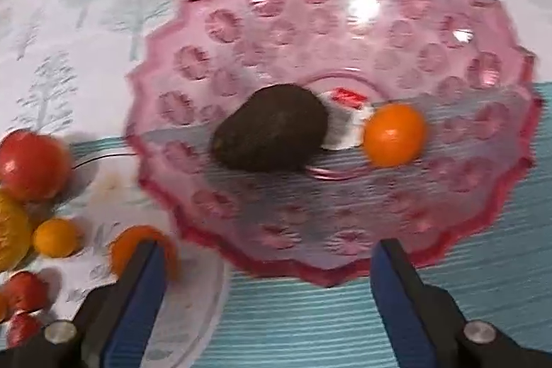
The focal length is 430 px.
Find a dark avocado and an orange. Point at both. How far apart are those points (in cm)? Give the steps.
Dark avocado: at (276, 130), depth ~ 27.6 cm
Orange: at (394, 136), depth ~ 26.7 cm
Difference across the image ~ 7.5 cm
Depth difference = 27.6 - 26.7 = 0.9 cm
Straight-line distance = sqrt(difference across the image**2 + depth difference**2) = sqrt(7.5**2 + 0.9**2) = 7.6 cm
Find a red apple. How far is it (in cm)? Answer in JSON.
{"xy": [32, 165], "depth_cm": 29.7}
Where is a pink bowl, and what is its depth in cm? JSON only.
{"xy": [366, 21], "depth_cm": 34.8}
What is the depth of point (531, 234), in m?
0.253
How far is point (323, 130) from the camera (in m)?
0.293
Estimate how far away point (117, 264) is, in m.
0.263
